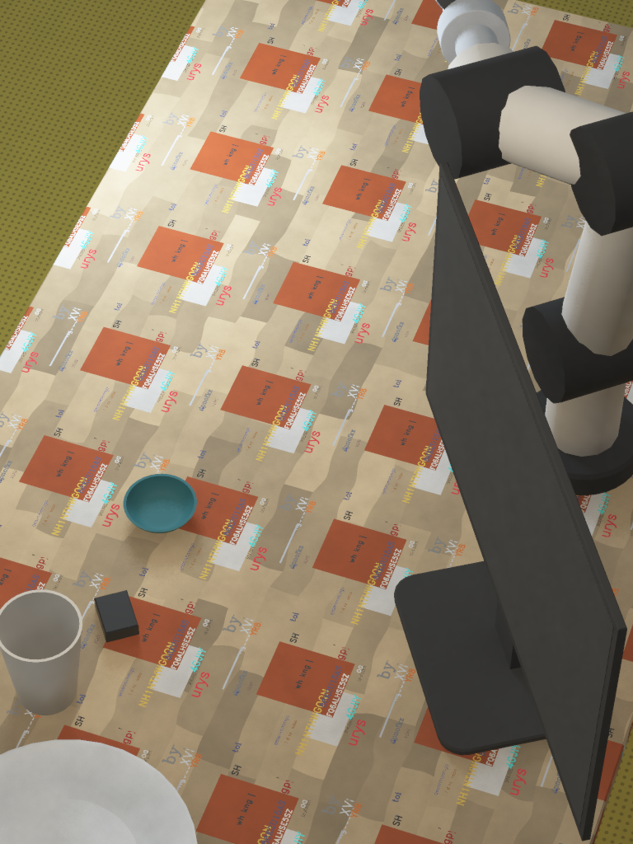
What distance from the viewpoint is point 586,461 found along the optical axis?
2.705 metres

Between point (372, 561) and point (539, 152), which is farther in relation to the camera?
point (372, 561)

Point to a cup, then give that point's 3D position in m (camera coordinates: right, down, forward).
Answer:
[42,649], at (-0.275, 0.228, 2.555)

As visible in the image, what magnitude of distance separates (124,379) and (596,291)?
1.952ft

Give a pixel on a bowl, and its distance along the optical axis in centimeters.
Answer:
(160, 503), 270.5 centimeters

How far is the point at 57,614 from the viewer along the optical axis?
8.252ft

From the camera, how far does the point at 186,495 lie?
106.37 inches

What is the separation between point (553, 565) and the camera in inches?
89.09

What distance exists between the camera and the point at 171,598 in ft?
8.634

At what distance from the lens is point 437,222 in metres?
2.482

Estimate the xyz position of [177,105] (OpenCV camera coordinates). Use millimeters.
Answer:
(-169, -384, 3094)

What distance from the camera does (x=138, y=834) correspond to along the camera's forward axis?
8.037ft

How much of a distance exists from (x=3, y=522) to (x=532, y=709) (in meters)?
0.595

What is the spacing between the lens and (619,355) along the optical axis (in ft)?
8.465

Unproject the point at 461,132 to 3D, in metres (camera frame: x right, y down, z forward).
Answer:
(0.136, -0.273, 2.404)

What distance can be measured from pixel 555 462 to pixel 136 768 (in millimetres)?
562

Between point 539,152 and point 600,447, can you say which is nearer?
point 539,152

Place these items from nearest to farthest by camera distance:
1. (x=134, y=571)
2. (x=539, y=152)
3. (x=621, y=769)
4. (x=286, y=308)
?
1. (x=539, y=152)
2. (x=134, y=571)
3. (x=286, y=308)
4. (x=621, y=769)

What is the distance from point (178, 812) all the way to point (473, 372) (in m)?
0.508
